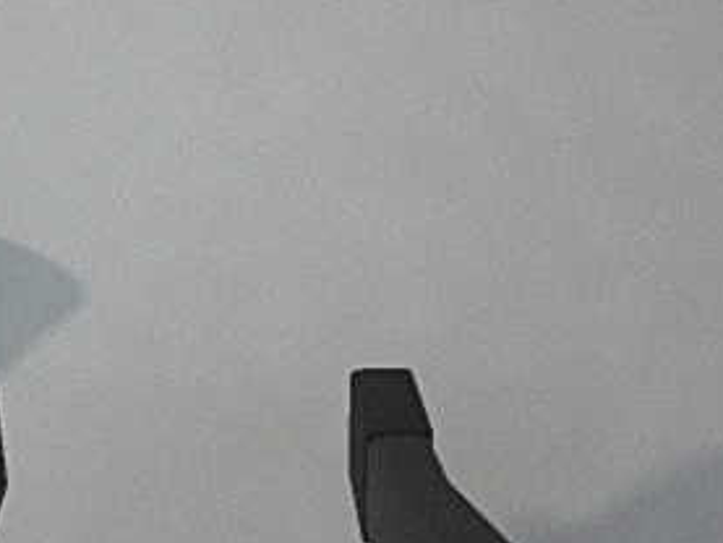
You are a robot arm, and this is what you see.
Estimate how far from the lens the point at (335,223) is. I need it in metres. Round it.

about 0.17 metres

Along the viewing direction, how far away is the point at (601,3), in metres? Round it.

about 0.16 metres

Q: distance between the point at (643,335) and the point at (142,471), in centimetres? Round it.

about 9 centimetres

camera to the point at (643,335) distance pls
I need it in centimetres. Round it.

about 16 centimetres

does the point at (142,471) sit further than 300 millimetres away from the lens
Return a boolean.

false

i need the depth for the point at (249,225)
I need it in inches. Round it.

about 7 inches

